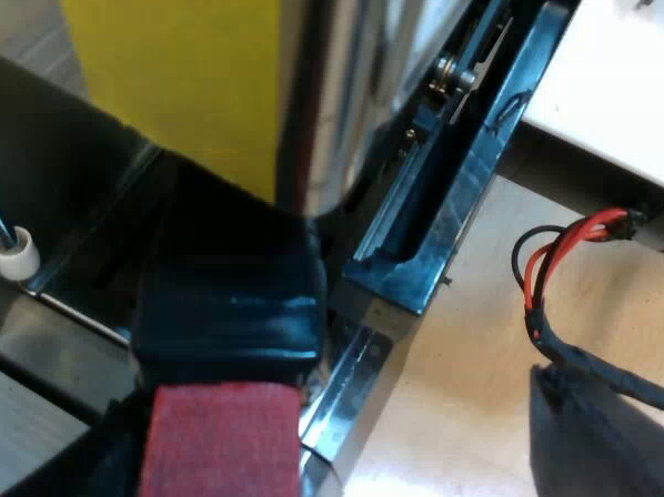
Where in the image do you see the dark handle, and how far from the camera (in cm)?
(232,312), 8.8 cm

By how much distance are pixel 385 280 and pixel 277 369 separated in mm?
43

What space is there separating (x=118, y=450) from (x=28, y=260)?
0.486 ft

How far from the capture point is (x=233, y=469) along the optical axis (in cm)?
8.4

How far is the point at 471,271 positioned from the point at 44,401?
0.205m

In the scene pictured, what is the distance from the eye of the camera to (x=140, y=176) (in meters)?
0.277

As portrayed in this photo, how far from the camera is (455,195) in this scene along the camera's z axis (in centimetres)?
12.6

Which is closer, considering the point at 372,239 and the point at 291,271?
the point at 291,271

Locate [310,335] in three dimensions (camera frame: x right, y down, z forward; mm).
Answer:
(-3, 11, 88)

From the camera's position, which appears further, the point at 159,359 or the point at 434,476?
the point at 434,476

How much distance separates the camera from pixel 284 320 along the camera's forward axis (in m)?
0.088

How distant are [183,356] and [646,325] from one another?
12.30 inches

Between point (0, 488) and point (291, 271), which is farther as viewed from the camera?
point (0, 488)

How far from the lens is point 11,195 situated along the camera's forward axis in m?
0.214

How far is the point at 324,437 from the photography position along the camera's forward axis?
0.238m

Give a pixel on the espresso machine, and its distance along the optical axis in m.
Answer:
[325, 88], 0.055 m

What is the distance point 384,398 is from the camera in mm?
275

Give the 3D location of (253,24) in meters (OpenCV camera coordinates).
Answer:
(-0.006, -0.016, 0.050)

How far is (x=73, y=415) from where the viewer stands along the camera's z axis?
236 millimetres
